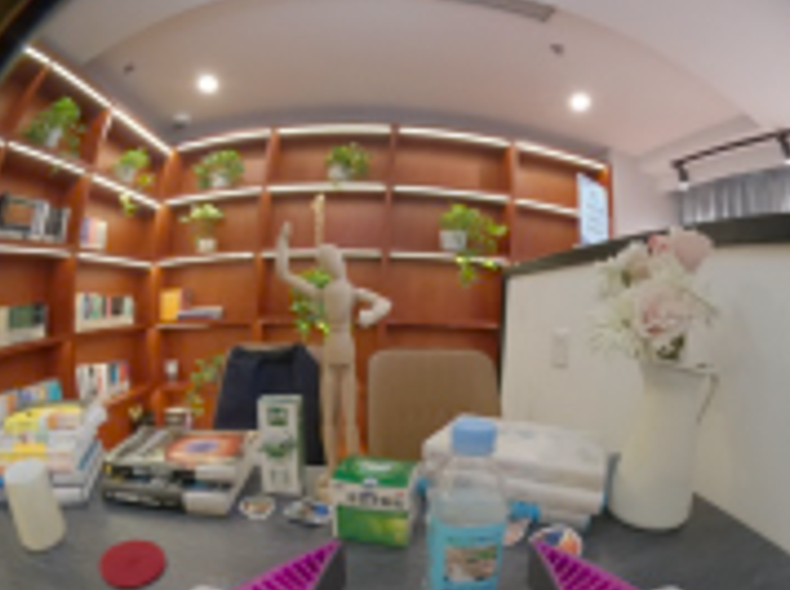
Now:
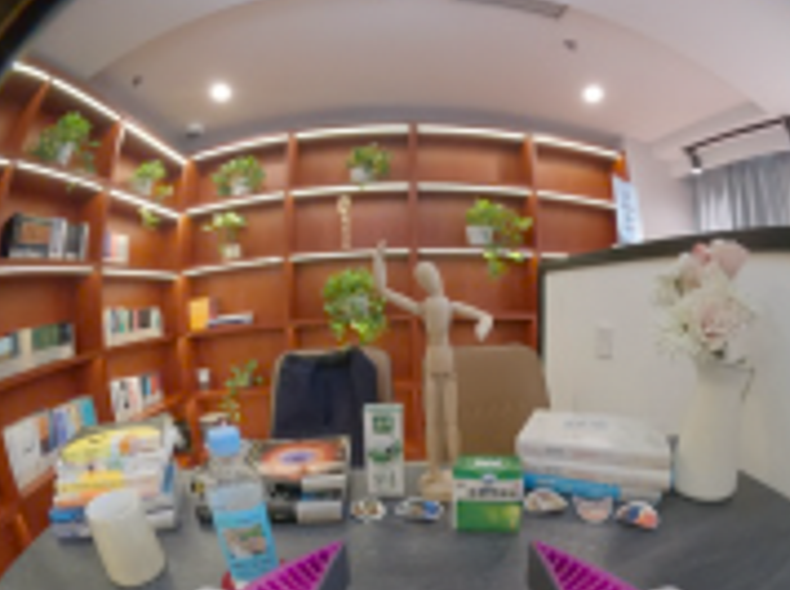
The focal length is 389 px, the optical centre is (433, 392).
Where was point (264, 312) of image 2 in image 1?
[233, 307]
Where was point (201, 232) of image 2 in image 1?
[179, 223]
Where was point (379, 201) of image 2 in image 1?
[355, 201]
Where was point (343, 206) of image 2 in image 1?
[318, 204]
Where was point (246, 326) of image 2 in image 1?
[214, 320]
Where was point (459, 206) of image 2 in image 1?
[435, 210]
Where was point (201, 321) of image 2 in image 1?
[172, 312]
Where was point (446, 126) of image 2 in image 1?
[427, 129]
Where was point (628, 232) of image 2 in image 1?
[592, 234]
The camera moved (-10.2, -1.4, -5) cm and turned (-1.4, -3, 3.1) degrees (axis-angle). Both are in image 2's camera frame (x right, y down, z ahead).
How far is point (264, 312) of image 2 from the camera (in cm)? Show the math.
In image 1: (233, 307)
Lens distortion: too large to triangulate
Depth ~ 236.8 cm
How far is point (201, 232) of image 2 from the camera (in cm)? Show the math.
In image 1: (179, 223)
Lens distortion: too large to triangulate
Depth ~ 217.1 cm
